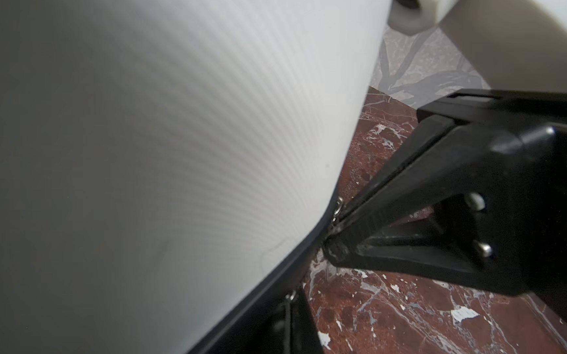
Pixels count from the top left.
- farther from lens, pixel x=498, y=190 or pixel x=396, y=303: pixel x=396, y=303
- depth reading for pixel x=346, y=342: 166 millimeters
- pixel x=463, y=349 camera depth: 172 millimeters
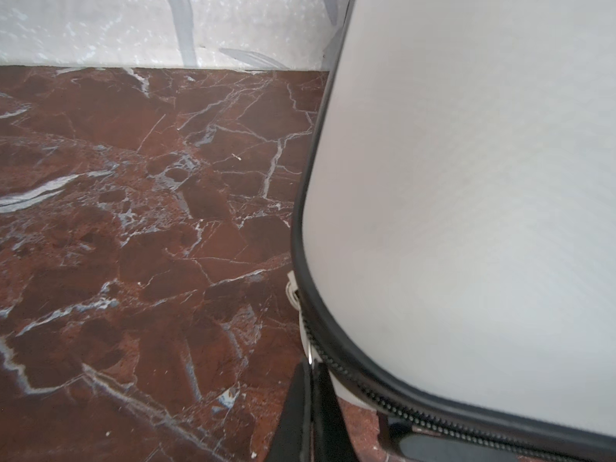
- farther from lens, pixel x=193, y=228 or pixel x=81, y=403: pixel x=193, y=228
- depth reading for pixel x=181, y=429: 156 millimeters
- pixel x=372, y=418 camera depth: 170 millimeters
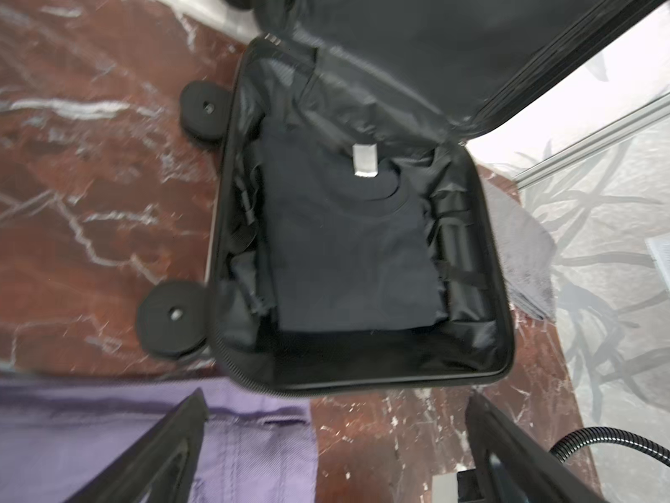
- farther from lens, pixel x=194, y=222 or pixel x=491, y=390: pixel x=491, y=390
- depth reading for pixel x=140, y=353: 248 millimeters
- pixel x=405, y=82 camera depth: 377 millimeters
